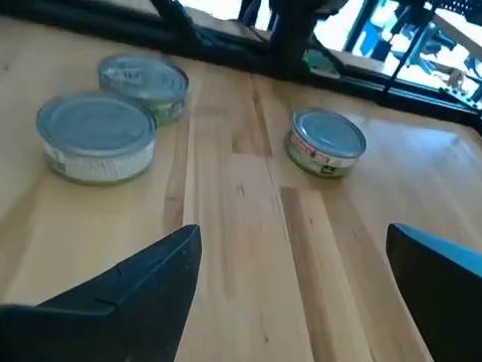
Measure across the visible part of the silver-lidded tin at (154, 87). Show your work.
Physical span ≈ 9.3 cm
Endpoints: (109, 57), (183, 106)
Span in pixels = sqrt((183 - 109)^2 + (106 - 57)^2) = 89 px
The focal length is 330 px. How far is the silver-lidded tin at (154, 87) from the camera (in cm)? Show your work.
Distance = focal length * physical span / span in pixels = 330 * 9.3 / 89 = 34.5 cm
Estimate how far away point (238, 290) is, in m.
0.228
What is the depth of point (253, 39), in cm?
52.8
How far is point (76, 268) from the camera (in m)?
0.204
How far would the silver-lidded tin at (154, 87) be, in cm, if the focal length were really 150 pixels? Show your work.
Distance = focal length * physical span / span in pixels = 150 * 9.3 / 89 = 15.7 cm
